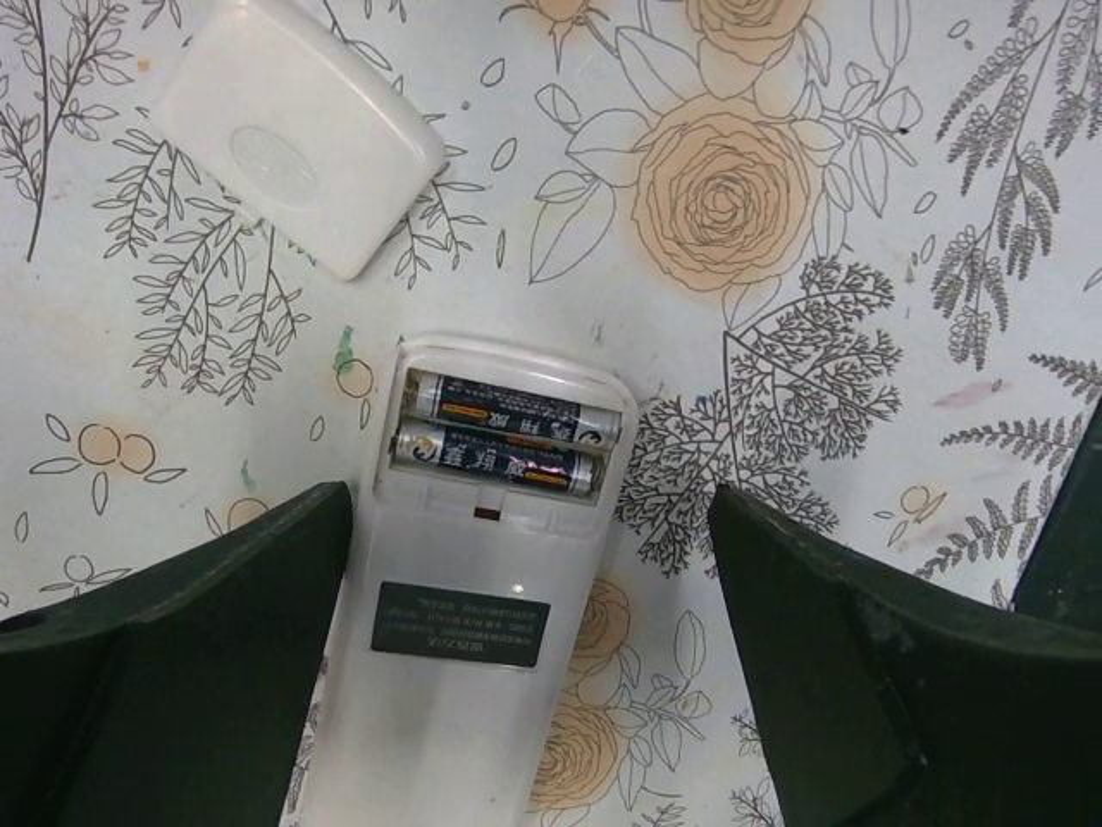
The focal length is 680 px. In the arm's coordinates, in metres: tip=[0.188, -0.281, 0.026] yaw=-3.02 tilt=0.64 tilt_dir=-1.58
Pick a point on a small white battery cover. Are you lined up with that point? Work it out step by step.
Small white battery cover: pixel (322, 154)
Where the gripper would land if it went straight down: (531, 501)
Offset right in the image ≈ -0.042 m
Offset up in the image ≈ 0.073 m
Image right, in the arm's axes = (cos(yaw), sin(yaw)) = (cos(-3.02), sin(-3.02)) = (-0.993, -0.121)
Image up, in the arm's axes = (-sin(yaw), cos(yaw)) = (0.121, -0.993)
Move = offset right * image right + offset up * image up = -0.042 * (-0.993, -0.121) + 0.073 * (0.121, -0.993) = (0.051, -0.067) m
New position = tip + move = (0.188, -0.281) + (0.051, -0.067) = (0.239, -0.348) m
Length of the move = sqrt(0.051^2 + (-0.067)^2) = 0.084 m
Lined up (within 0.02 m)? 0.084 >= 0.02, so no
